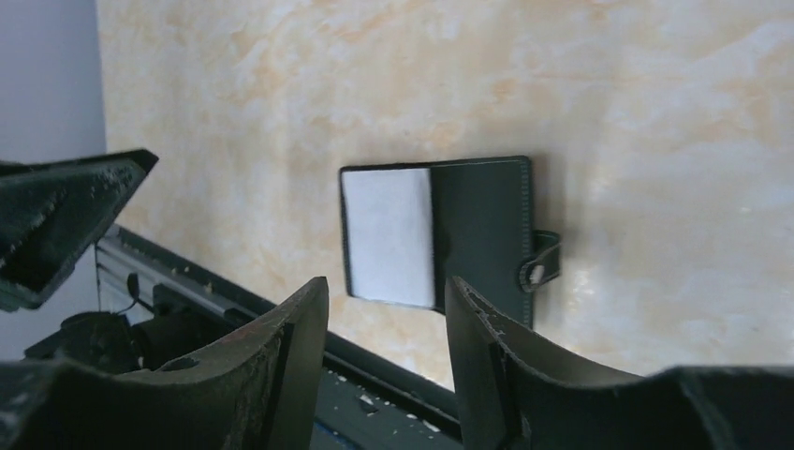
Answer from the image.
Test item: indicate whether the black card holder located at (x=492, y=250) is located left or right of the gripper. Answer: right
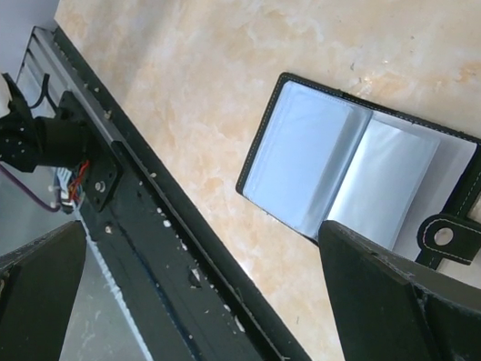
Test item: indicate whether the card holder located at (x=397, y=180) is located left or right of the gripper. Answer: right
